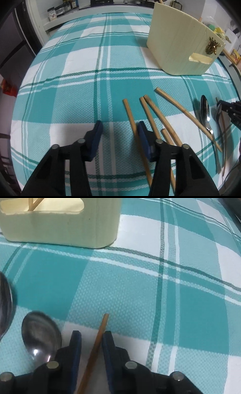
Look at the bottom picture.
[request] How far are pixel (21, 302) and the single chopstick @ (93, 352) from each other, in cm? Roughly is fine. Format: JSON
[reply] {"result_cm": 8}
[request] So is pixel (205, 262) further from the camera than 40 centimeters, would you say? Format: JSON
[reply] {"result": false}
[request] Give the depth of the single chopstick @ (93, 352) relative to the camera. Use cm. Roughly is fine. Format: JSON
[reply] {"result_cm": 12}
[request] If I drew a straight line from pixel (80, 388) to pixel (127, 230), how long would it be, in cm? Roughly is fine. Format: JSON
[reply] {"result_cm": 18}
